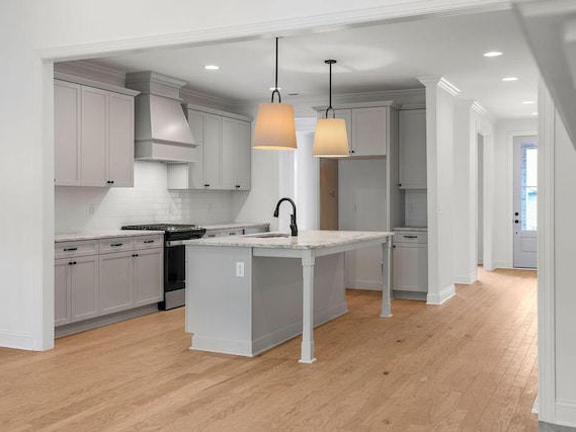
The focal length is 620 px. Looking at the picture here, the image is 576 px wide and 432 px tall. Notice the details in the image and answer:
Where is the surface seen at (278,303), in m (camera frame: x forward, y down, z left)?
(5.14, 0.72, 0.08)

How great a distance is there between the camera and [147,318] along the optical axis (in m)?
6.35

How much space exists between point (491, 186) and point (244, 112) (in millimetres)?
4344

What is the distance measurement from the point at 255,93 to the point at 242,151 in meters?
0.85

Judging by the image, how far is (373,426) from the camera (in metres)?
3.24

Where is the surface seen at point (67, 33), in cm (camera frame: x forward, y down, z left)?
(479, -141, 170)

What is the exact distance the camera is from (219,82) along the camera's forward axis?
7546mm

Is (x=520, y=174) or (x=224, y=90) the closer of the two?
(x=224, y=90)

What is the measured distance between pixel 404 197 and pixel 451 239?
82cm

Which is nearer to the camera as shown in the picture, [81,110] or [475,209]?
[81,110]

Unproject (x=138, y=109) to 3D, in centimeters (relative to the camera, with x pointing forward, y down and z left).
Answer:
(684, -117, 165)

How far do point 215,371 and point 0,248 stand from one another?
7.00ft

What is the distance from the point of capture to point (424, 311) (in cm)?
677

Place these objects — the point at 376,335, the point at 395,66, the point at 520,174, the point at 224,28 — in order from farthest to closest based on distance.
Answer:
the point at 520,174, the point at 395,66, the point at 376,335, the point at 224,28

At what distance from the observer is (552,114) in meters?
3.18

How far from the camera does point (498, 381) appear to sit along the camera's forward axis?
408cm

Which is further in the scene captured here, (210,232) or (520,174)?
(520,174)

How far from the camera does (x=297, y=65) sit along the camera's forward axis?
6.63 m

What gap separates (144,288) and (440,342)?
3.02 meters

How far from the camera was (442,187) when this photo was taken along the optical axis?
7.50m

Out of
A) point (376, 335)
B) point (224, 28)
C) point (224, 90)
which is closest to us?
point (224, 28)

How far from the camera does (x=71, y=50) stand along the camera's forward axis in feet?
15.6

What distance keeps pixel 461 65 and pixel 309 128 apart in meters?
2.89
